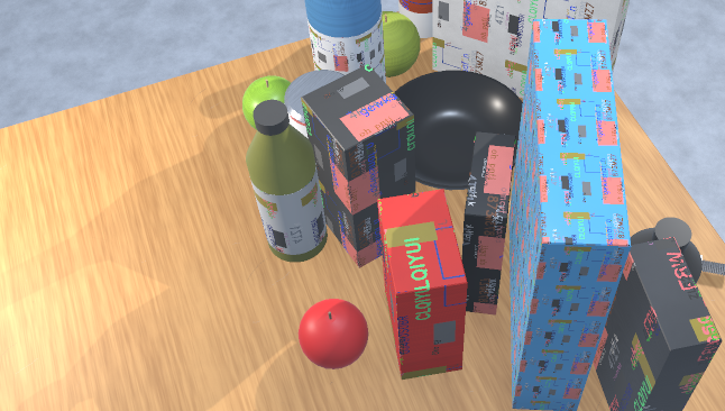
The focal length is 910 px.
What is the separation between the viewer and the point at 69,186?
3.281ft

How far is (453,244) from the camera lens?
0.73m

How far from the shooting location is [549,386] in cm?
77.5

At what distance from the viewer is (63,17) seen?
6.837 feet

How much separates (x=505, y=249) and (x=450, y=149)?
138 millimetres

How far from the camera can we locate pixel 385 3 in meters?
2.04

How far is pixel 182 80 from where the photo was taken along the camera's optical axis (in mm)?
1082

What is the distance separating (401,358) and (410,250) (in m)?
0.12

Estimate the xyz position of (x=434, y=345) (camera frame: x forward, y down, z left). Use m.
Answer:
(0.795, 0.123, -0.064)

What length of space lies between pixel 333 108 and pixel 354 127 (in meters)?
0.03

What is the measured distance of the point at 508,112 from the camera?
99.0 cm

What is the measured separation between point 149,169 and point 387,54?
293 mm

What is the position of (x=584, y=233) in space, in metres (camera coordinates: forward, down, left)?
(0.596, 0.018, -0.146)

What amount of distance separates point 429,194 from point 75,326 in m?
0.39

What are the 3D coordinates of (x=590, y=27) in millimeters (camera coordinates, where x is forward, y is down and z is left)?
(704, -139, -179)

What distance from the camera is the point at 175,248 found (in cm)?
94.4

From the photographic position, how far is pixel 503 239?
76.6cm
